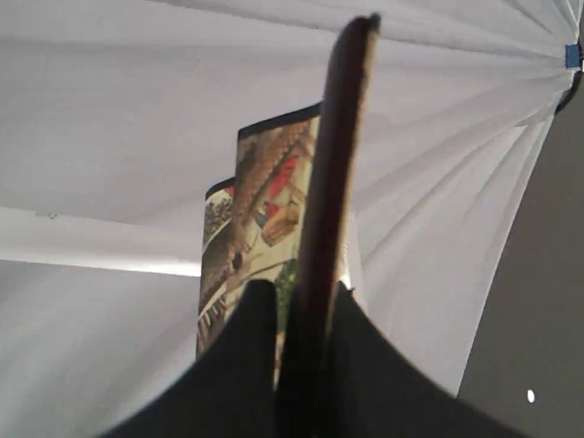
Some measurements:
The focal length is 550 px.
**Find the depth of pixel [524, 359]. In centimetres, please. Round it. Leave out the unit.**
236

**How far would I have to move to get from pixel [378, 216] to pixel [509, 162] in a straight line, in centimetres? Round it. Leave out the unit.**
31

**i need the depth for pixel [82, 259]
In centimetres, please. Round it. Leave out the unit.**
34

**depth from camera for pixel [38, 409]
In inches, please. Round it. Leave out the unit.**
48

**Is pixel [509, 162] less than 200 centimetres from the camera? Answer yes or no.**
yes

